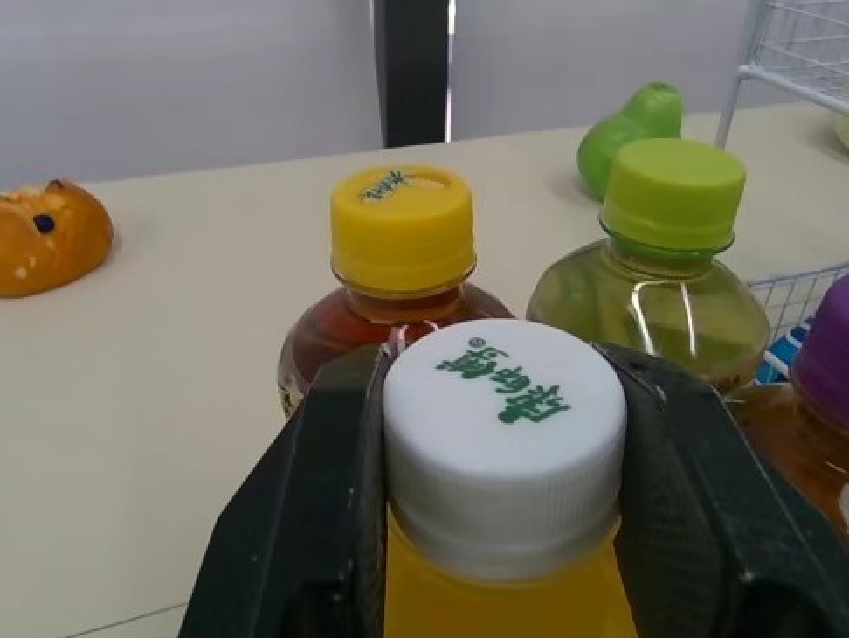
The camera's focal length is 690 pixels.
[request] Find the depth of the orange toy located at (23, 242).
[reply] About 380 millimeters.
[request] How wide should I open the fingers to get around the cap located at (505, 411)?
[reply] Maybe 28 millimeters.
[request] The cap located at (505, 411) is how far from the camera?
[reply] The camera is 82 millimeters from the cap located at (505, 411).
